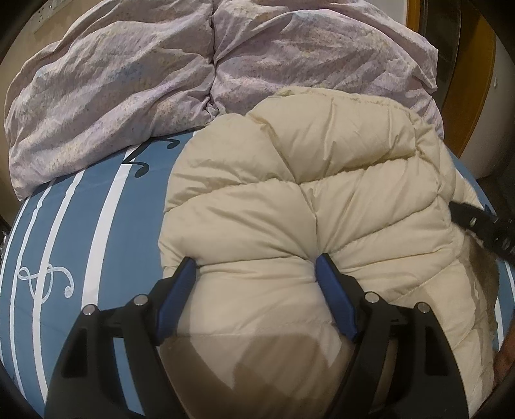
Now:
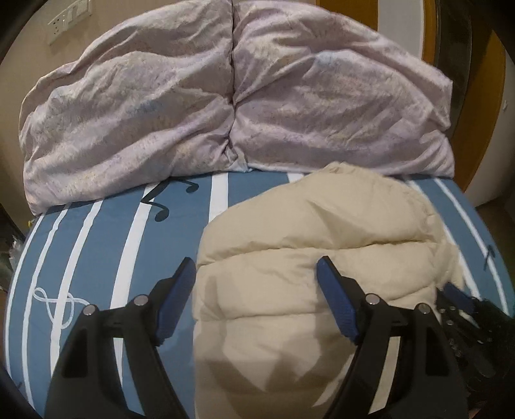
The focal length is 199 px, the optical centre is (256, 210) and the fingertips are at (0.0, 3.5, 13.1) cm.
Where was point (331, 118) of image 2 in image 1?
[312, 68]
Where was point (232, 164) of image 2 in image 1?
[213, 119]
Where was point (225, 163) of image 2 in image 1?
[207, 119]
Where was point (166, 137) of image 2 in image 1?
[146, 96]
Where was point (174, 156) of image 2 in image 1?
[155, 113]
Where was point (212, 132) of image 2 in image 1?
[193, 89]
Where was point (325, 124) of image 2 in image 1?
[306, 75]
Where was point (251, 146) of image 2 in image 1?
[232, 99]
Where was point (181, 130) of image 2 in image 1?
[161, 88]
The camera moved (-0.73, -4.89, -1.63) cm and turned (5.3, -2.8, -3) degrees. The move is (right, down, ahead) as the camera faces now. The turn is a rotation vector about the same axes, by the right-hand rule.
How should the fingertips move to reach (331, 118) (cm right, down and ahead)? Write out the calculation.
Same point in image 1: (312, 68)
Lens distortion: too large to triangulate
Depth by eye ≈ 28.1 cm
Right of the camera ≈ 12.2 cm
Down from the camera ≈ -14.9 cm
From the fingertips = (right, down, depth) − fingertips = (12.2, -14.9, 28.1) − (0.0, 3.5, 13.1) = (12.2, -18.4, 15.0) cm
If I closed now, would that point be between the fingertips? no
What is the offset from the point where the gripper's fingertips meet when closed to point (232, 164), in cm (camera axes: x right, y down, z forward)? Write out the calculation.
Same point in image 1: (213, 119)
Lens distortion: too large to triangulate
Depth by eye ≈ 34.7 cm
Right of the camera = (x − centre x) × depth ÷ focal length = (232 − 256) × 34.7 ÷ 199 = -4.2 cm
Down from the camera = (y − centre y) × depth ÷ focal length = (164 − 210) × 34.7 ÷ 199 = -8.0 cm
From the fingertips = (right, down, depth) − fingertips = (-4.2, -8.0, 34.7) − (0.0, 3.5, 13.1) = (-4.2, -11.5, 21.6) cm
If I closed now, would that point be between the fingertips? no
